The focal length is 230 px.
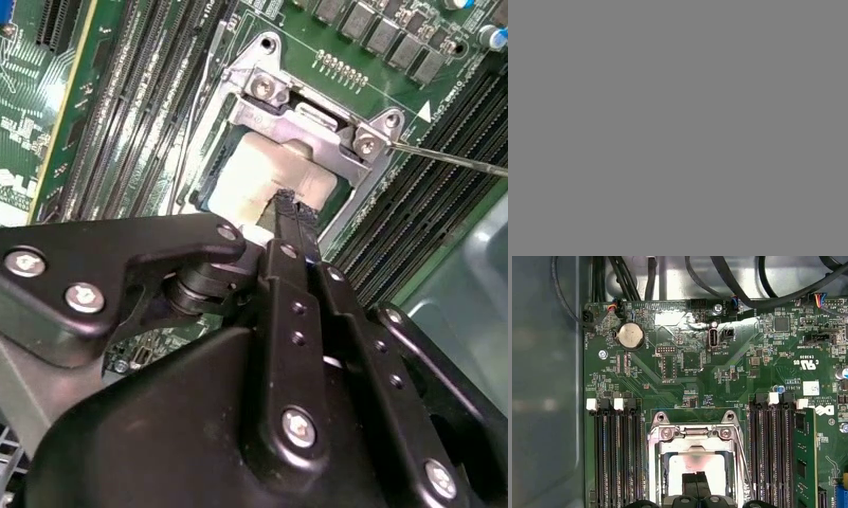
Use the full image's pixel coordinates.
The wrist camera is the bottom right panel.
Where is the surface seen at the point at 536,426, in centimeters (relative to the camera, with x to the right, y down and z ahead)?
(-8.3, 2.6, 13.3)

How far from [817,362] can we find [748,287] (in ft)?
0.285

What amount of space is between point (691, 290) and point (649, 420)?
11.9 centimetres

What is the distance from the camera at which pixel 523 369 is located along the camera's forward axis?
0.124 m

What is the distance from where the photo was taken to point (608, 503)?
183 mm

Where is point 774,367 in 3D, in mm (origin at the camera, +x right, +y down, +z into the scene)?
(77, -12, 188)

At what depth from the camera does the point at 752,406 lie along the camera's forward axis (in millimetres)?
185

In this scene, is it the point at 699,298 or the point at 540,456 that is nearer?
the point at 540,456

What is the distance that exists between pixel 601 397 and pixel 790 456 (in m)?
0.158

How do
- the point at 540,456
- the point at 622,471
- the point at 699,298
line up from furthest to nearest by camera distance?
the point at 699,298
the point at 622,471
the point at 540,456

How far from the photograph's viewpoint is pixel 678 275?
8.21 inches

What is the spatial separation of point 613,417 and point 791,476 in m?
0.147

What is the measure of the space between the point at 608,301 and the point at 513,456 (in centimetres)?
14.8

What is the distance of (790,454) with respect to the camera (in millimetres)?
179

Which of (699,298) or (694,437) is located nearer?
(694,437)

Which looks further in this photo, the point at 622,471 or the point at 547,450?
the point at 622,471

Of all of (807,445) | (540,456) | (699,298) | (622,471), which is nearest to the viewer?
(540,456)

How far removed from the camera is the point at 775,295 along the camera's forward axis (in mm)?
195

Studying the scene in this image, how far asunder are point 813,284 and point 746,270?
57 mm

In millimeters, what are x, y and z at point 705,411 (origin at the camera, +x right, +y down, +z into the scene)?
(21, 23, 188)

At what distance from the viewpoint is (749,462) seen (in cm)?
18.3

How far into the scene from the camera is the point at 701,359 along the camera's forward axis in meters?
0.190

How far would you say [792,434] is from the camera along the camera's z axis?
0.589 feet
